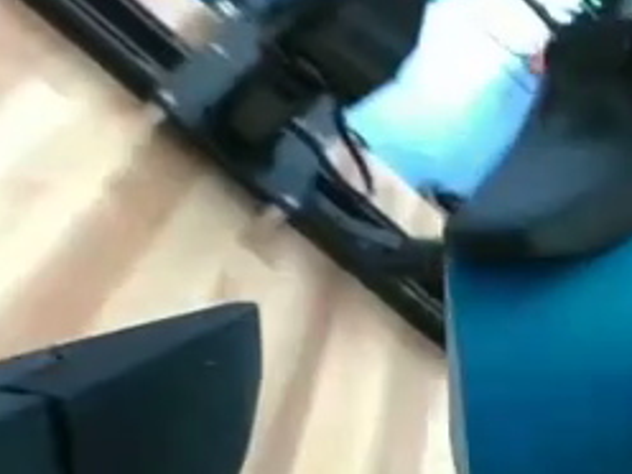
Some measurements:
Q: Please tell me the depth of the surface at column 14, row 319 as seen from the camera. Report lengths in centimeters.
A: Approx. 40.3cm.
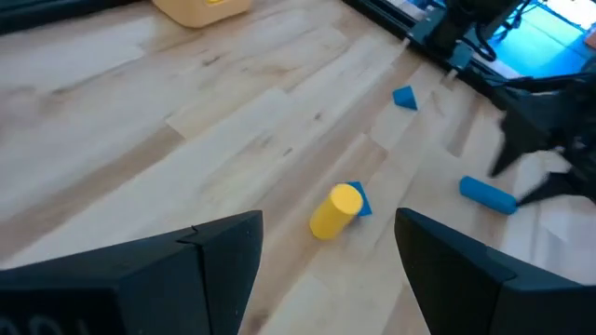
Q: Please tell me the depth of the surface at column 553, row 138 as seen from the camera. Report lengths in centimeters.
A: Approx. 27.6cm.
